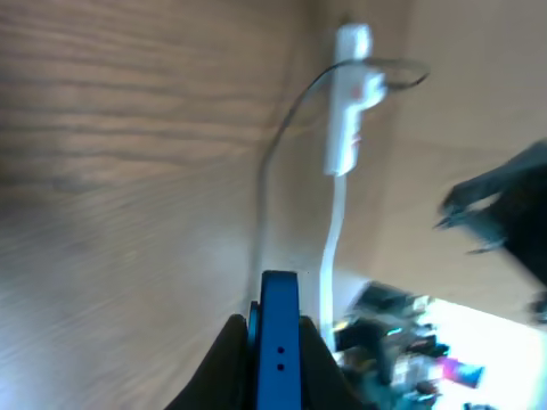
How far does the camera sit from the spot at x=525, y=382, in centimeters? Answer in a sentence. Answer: The z-distance from the camera to the spot at x=525, y=382 is 235.7 cm.
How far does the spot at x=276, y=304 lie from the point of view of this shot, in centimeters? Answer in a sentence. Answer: The spot at x=276, y=304 sits 7.6 cm from the camera.
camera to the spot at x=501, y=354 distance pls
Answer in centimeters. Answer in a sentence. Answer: The spot at x=501, y=354 has a depth from the camera of 240.7 cm.
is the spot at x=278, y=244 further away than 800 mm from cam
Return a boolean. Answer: false
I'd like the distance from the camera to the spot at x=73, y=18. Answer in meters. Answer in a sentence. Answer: The z-distance from the camera to the spot at x=73, y=18 is 0.197 m.
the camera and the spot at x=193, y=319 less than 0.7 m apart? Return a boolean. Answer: true
